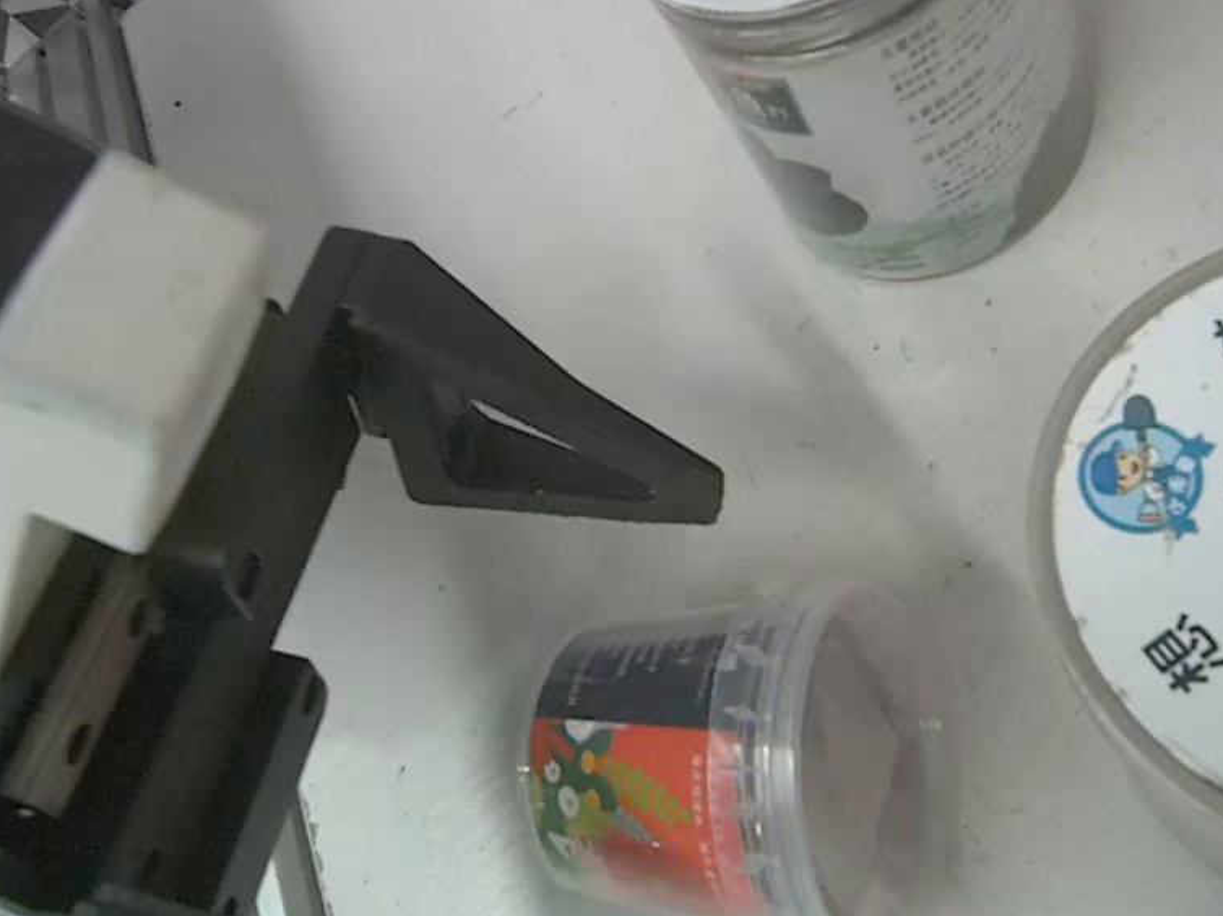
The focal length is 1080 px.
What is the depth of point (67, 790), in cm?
16.0
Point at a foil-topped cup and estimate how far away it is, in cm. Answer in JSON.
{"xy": [707, 786], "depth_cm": 19.6}
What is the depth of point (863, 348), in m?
0.271
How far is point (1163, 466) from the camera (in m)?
0.150
